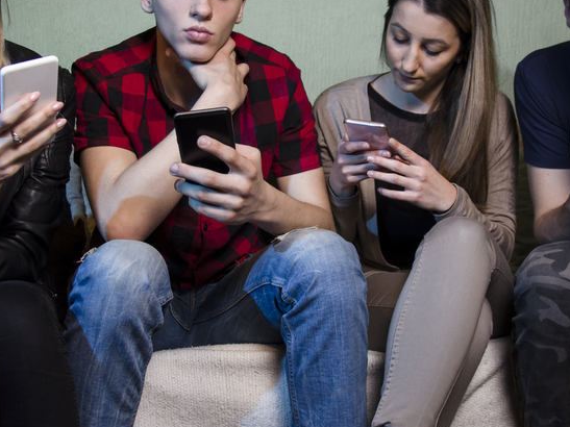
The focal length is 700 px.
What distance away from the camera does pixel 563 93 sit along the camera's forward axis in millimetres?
1270

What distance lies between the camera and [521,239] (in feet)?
5.24

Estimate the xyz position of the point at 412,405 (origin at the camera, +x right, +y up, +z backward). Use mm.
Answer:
(179, -269, -997)

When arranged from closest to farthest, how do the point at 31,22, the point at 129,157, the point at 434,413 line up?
the point at 434,413 < the point at 129,157 < the point at 31,22

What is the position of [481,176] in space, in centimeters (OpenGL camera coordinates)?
(39, 7, -139)

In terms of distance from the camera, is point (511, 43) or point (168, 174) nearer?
point (168, 174)

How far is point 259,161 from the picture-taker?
3.61 ft

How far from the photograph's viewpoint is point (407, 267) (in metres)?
1.38

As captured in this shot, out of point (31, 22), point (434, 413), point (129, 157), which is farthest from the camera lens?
point (31, 22)

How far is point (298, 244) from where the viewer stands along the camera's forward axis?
42.6 inches

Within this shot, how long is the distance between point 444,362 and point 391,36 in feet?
2.18

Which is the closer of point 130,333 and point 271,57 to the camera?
point 130,333

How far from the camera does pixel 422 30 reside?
1327mm

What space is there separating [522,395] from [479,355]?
0.28 feet

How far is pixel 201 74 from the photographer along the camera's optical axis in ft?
3.96

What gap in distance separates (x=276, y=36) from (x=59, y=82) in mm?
782

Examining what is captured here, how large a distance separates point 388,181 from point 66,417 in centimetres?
67

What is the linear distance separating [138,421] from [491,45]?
3.14ft

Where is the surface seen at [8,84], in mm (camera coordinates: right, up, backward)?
(-344, 161, -869)

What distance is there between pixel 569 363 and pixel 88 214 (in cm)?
102

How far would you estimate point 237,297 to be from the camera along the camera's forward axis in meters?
1.16

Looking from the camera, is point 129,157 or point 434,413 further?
point 129,157

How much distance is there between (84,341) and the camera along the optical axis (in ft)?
3.36
